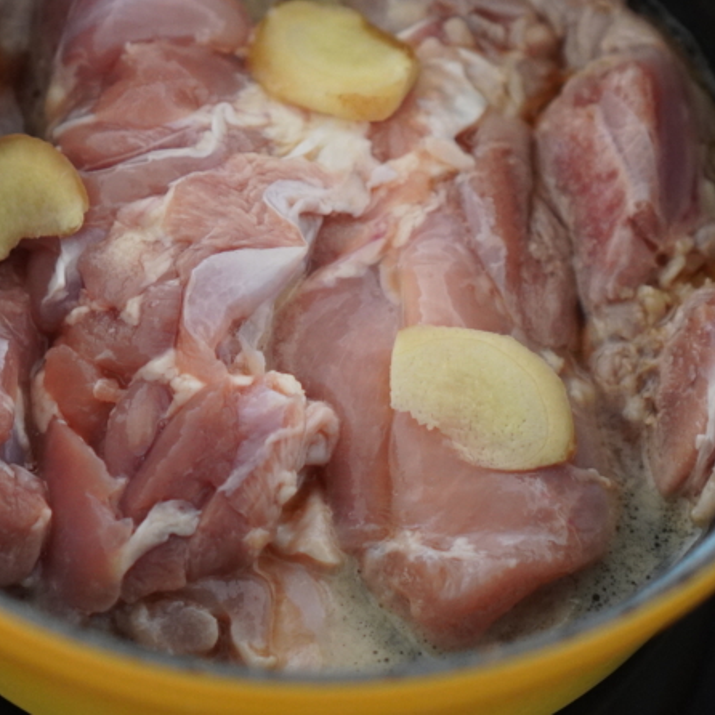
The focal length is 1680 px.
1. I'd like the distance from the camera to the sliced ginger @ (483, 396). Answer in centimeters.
Roughly 32 centimeters
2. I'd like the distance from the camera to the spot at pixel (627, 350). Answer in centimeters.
Roughly 35 centimeters
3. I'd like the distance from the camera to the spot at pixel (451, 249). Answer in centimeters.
Roughly 34 centimeters
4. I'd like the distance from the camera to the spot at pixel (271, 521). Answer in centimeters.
Roughly 32 centimeters
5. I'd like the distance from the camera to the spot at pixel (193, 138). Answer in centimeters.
Roughly 35 centimeters
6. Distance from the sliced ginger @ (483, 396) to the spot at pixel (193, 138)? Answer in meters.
Roughly 0.08 meters
